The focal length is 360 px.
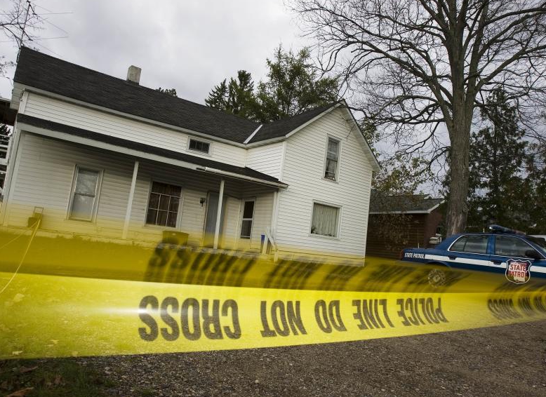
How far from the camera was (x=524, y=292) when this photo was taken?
10.9 ft

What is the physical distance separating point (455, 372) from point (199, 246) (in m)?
3.50

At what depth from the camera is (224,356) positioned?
3.78m

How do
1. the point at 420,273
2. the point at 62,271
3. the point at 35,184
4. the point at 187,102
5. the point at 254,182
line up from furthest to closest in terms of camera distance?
the point at 187,102, the point at 254,182, the point at 35,184, the point at 420,273, the point at 62,271

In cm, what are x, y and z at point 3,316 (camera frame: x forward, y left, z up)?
(93, 69, -30)

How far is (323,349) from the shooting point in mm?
4213

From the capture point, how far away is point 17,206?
1186 cm

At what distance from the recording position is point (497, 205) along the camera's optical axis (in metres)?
23.9

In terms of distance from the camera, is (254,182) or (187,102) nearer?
(254,182)

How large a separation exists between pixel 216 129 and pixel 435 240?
10.8 m

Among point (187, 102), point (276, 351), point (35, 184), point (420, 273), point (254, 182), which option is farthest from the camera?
point (187, 102)

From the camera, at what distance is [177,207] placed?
47.4 feet

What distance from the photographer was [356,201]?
17350 millimetres

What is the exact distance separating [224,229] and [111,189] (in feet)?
16.3

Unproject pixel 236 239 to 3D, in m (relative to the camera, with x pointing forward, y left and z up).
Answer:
(15.77, 1.60, -1.79)

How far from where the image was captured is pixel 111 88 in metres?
15.4

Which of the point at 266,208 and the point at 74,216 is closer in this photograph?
the point at 74,216

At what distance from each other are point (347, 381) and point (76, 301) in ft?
9.67

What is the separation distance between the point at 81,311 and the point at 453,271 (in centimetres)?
354

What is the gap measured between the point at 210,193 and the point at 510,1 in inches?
504

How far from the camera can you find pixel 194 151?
15.4m

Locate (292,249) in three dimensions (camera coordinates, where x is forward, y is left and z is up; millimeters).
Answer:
(14720, -797, -2080)

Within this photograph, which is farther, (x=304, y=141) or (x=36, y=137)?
(x=304, y=141)
